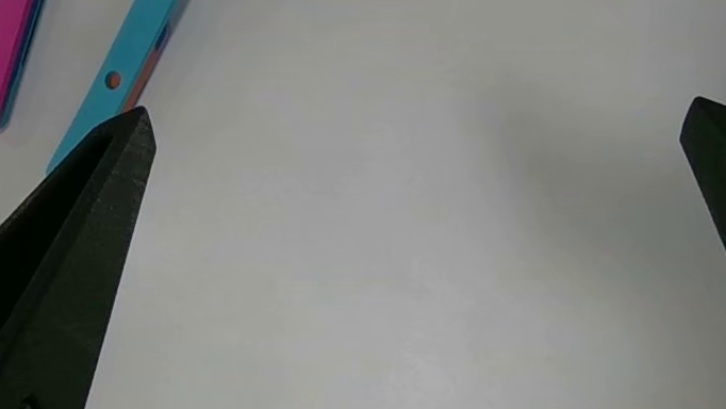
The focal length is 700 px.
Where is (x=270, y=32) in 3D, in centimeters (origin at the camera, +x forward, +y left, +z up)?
(31.9, 4.3, 8.1)

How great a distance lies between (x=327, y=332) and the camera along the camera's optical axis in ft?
0.984

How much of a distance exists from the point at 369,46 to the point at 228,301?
0.428 feet

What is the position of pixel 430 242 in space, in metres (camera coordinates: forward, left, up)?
(0.290, -0.028, -0.015)

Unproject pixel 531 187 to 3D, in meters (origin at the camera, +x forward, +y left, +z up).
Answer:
(0.280, -0.068, 0.007)

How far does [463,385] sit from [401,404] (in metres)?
0.027

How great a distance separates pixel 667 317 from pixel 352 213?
0.428 ft

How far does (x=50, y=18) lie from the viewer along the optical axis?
35.8 cm

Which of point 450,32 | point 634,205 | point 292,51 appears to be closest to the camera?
point 634,205

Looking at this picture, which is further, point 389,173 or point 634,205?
point 389,173

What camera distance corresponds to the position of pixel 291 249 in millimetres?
308

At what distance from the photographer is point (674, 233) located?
0.263 m

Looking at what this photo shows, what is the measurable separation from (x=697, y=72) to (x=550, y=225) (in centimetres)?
8.2

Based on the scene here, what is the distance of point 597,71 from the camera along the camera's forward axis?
10.85 inches

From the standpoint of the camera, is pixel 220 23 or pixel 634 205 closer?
pixel 634 205

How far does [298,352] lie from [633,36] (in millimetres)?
191

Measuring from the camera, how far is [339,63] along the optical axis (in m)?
0.308

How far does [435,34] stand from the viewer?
0.296 metres

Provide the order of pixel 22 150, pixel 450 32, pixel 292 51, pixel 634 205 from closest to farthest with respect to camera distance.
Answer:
pixel 634 205 < pixel 450 32 < pixel 292 51 < pixel 22 150

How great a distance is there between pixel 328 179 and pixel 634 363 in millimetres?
143

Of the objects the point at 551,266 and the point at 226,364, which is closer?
the point at 551,266

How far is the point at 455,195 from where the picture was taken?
0.288m

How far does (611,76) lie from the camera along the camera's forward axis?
10.79 inches
